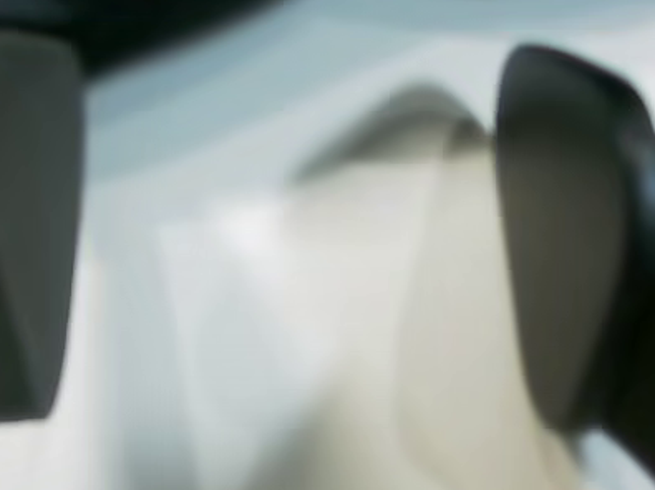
Prompt: What is the distance between the camera and the surface at (481, 368)? Reply in plain English.
Response: Looking through the camera, the surface at (481, 368) is about 11.7 cm away.

Prompt: So how far away from us is the surface at (493, 456) in this picture? Reply in plain English.
Response: As far as I can tell, the surface at (493, 456) is 11.5 cm from the camera.

Prompt: For this image, determine the depth of the surface at (276, 93). Reply in plain English.
Response: The z-distance from the camera to the surface at (276, 93) is 12.8 cm.

Prompt: If I'm looking through this camera, how far away is the surface at (121, 413)? Reply in plain English.
Response: The surface at (121, 413) sits 12.2 cm from the camera.

Prompt: What is the Euclidean distance between the surface at (493, 456) and the surface at (276, 93)? Reply in plain English.
Response: The Euclidean distance from the surface at (493, 456) to the surface at (276, 93) measures 5.6 cm.

Prompt: Camera distance of the surface at (591, 485)? Reply in plain English.
Response: The depth of the surface at (591, 485) is 11.3 cm.

